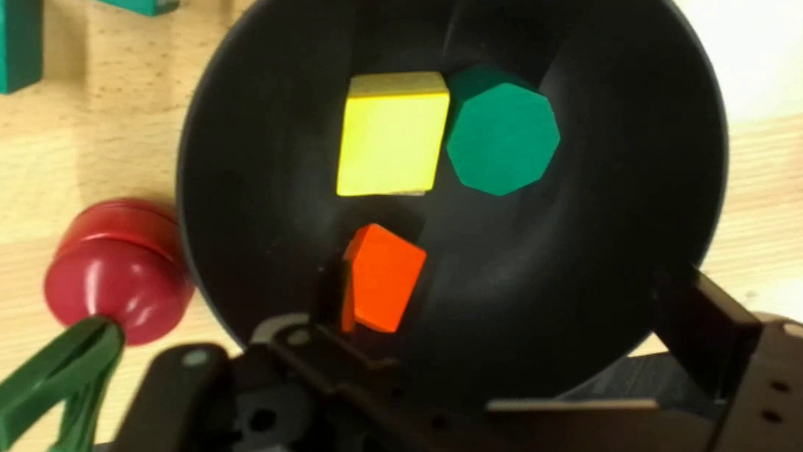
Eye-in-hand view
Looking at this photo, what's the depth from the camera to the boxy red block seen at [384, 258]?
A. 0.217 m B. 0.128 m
A.

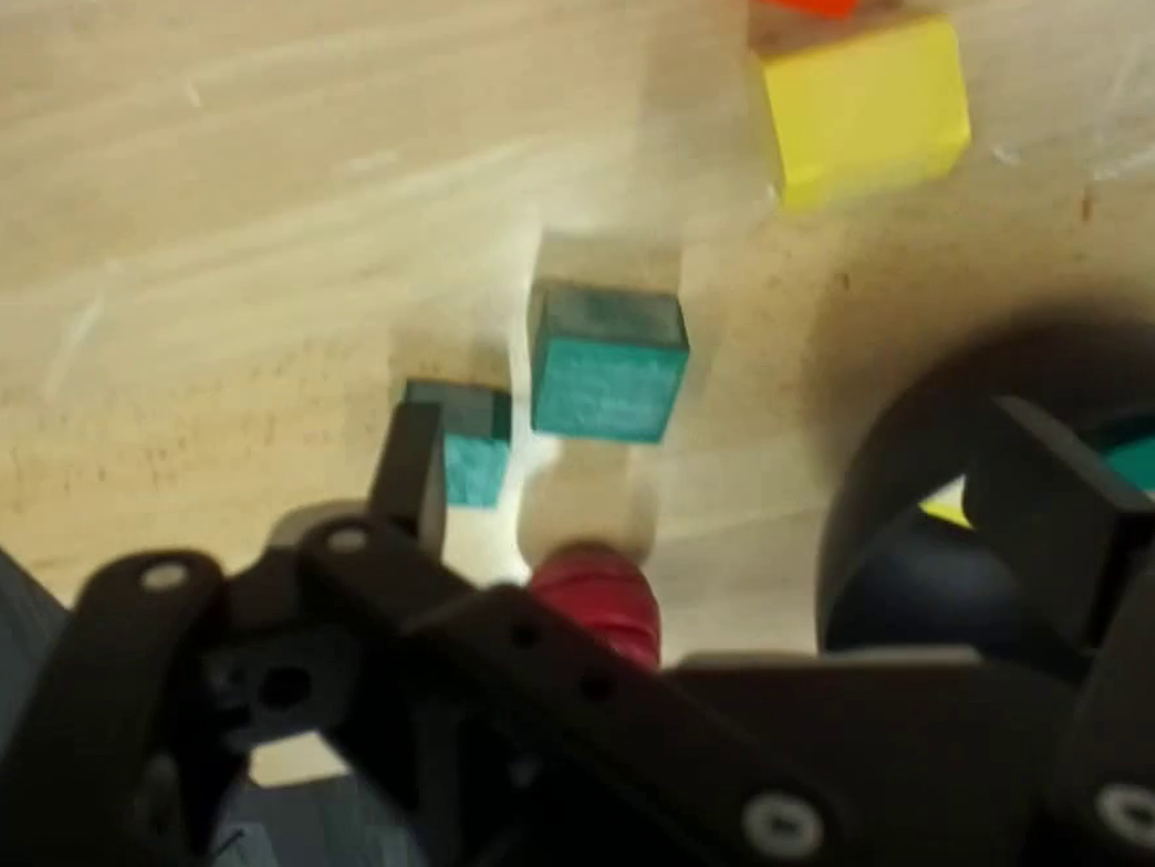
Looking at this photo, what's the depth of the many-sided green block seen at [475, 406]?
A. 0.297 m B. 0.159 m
A.

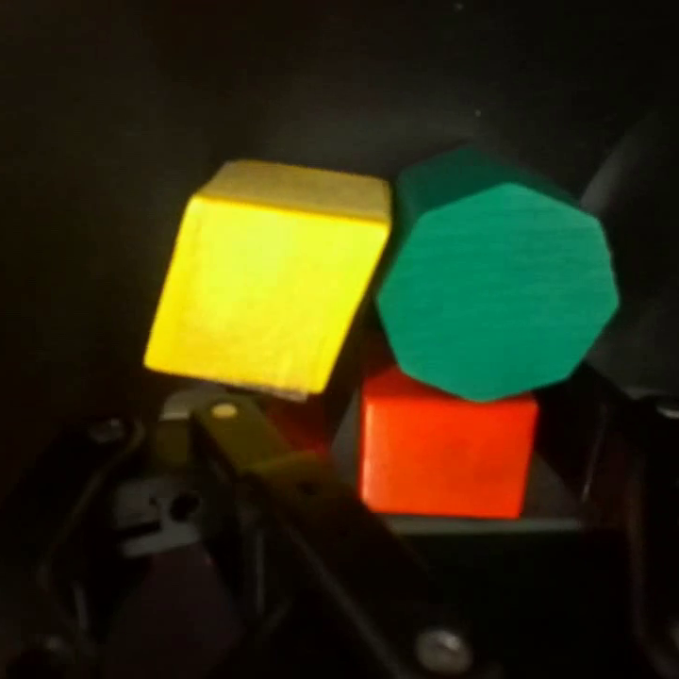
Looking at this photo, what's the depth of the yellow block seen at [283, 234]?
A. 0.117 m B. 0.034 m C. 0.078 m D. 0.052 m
A.

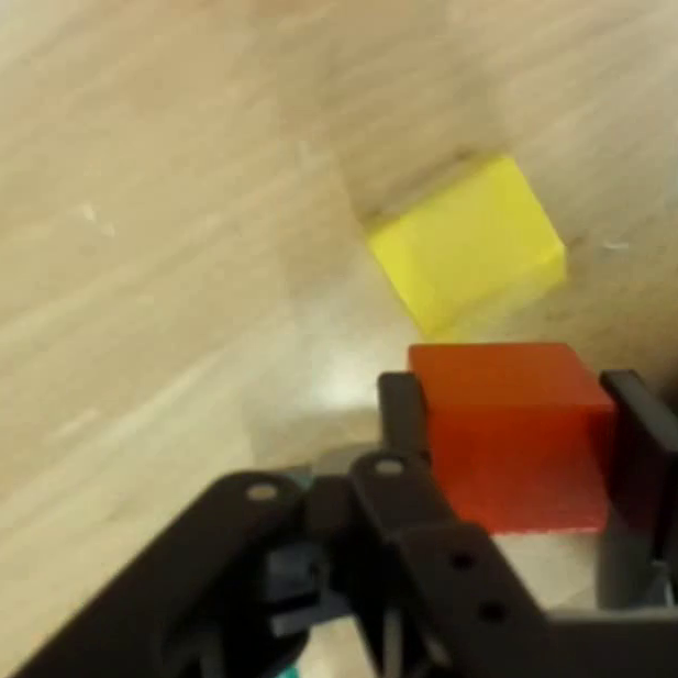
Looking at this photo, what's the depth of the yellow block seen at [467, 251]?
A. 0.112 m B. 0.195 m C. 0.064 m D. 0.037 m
B.

